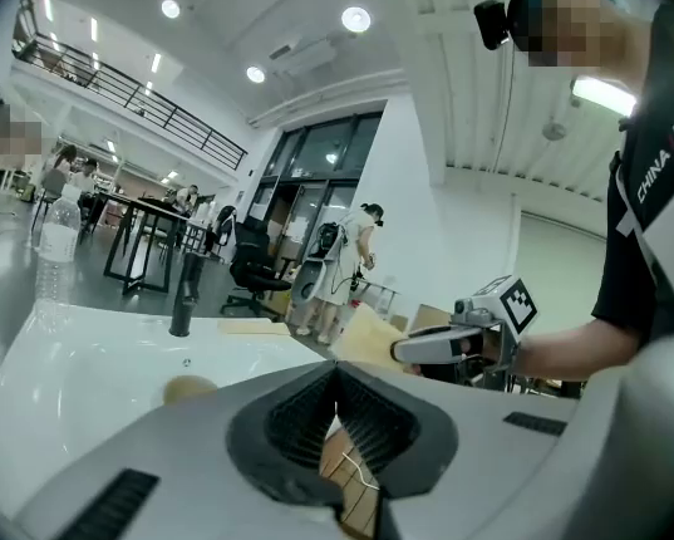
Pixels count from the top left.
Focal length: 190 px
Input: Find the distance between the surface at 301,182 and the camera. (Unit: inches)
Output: about 164.6 in
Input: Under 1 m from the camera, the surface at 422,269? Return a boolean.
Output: false
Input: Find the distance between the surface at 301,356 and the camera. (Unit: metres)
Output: about 0.473 m
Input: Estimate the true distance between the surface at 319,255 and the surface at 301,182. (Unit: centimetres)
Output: about 316.8 cm
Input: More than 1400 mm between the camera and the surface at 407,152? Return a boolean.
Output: true
